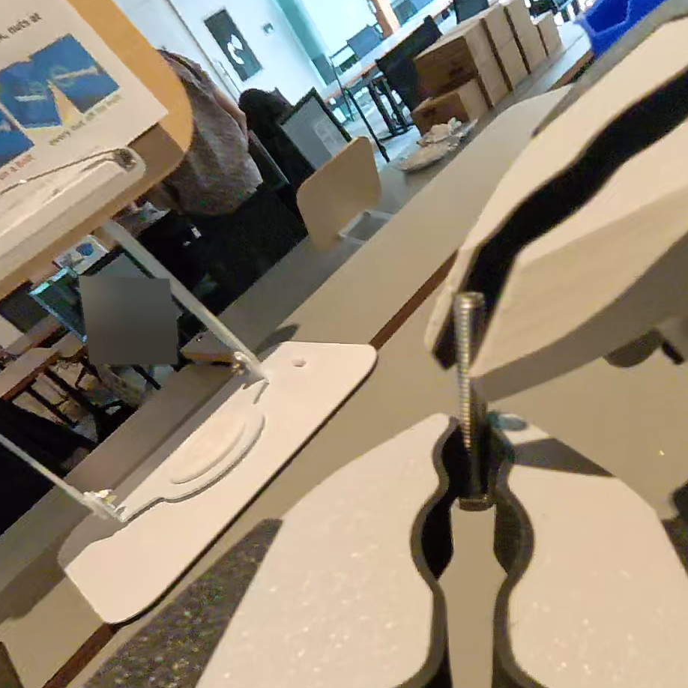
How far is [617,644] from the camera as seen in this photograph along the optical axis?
6.4 centimetres

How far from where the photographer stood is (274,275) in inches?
99.85

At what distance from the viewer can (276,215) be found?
268.4 centimetres

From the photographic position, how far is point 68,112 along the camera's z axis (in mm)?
442

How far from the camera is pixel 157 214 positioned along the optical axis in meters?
3.460

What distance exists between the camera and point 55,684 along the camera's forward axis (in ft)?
1.072

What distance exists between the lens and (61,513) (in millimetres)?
1938

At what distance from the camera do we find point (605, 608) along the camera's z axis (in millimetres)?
70
